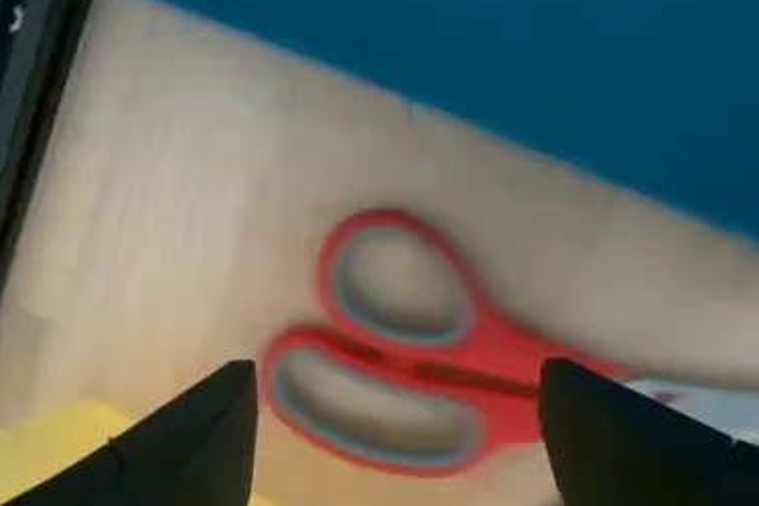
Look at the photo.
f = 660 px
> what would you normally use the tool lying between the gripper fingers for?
It's used for cutting things like paper or tape.
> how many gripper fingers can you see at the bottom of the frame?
Two fingers
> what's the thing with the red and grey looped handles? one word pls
Scissors
> For this image, determine the depth of the red scissors at [410, 346]. Measure in cm.
18.9 cm
